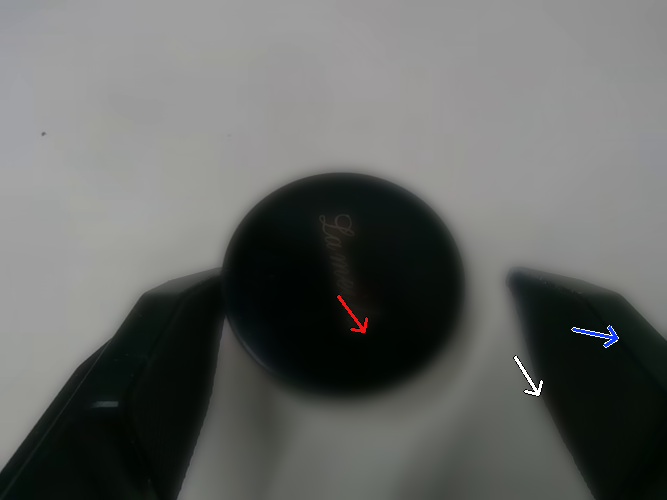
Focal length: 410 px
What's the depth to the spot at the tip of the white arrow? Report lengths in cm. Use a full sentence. The spot at the tip of the white arrow appears at a camera distance of 9.8 centimetres.
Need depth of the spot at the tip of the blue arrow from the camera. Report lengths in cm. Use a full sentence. The range from the camera to the spot at the tip of the blue arrow is 6.2 centimetres.
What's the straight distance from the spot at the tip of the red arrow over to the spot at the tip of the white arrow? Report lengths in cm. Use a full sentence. The straight-line distance between the spot at the tip of the red arrow and the spot at the tip of the white arrow is 5.1 centimetres.
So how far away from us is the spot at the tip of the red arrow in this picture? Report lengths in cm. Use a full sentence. From where the picture was taken, the spot at the tip of the red arrow is about 7.9 centimetres away.
